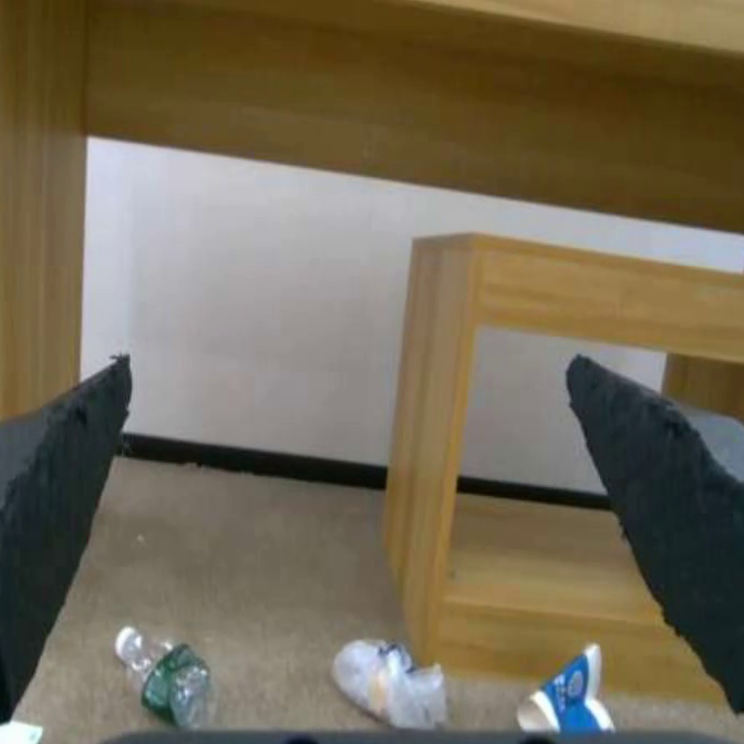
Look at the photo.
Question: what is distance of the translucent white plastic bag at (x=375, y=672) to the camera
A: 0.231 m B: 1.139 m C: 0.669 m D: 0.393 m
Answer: C

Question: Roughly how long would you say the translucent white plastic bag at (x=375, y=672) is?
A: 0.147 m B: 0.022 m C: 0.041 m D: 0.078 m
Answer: A

